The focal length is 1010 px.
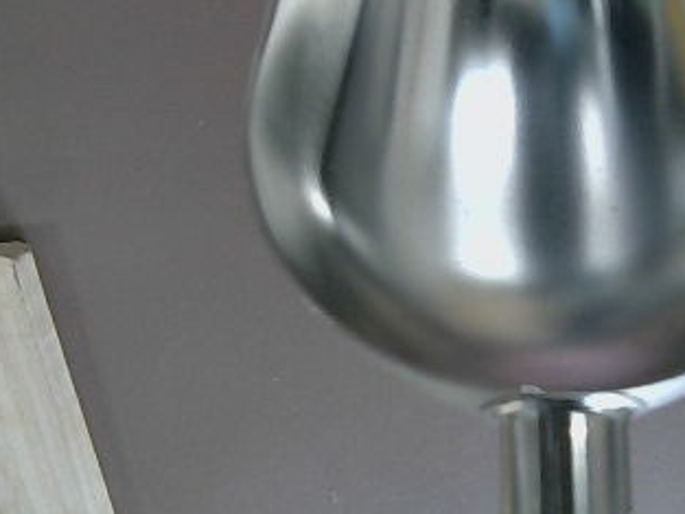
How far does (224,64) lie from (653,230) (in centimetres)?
27.4

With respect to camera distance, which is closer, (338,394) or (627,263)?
(627,263)

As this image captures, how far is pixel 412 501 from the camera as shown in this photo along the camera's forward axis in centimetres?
42.4

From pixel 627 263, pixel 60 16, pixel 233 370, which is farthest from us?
pixel 233 370

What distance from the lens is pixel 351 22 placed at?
0.118 meters

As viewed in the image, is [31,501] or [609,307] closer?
[609,307]

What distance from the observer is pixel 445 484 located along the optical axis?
0.420 metres

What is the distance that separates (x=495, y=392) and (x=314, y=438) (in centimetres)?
31.0

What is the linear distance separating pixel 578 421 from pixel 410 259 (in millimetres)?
26

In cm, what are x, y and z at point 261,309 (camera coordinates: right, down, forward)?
(-3.1, 2.0, 39.6)

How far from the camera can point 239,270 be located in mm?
391

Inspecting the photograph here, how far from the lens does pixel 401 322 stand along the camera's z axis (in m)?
0.117

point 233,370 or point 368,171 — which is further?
point 233,370

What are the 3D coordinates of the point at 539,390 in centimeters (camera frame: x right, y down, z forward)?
(2.2, 1.5, 11.0)

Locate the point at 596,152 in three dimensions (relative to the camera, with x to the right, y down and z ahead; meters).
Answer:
(0.027, -0.011, 0.106)

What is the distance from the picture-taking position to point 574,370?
0.358 feet

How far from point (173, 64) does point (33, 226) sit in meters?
0.082

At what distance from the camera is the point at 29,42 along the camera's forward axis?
366 millimetres

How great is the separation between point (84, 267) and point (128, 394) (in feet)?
0.181

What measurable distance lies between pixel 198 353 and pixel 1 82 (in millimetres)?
120

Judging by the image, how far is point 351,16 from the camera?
0.389 feet

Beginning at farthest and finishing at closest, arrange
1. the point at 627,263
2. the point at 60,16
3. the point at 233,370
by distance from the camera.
the point at 233,370 → the point at 60,16 → the point at 627,263

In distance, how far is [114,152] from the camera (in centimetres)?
37.8
